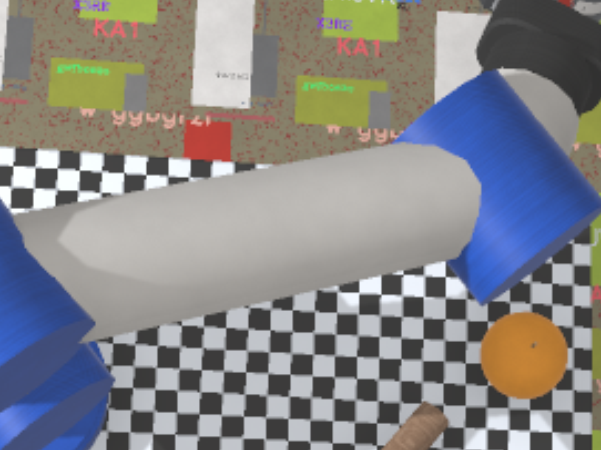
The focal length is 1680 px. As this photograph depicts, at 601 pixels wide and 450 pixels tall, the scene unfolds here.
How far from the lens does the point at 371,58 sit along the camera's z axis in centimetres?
221.8

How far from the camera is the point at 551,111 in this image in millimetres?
1054

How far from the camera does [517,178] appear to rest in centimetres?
100.4

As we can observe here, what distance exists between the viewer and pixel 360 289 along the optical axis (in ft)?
4.027
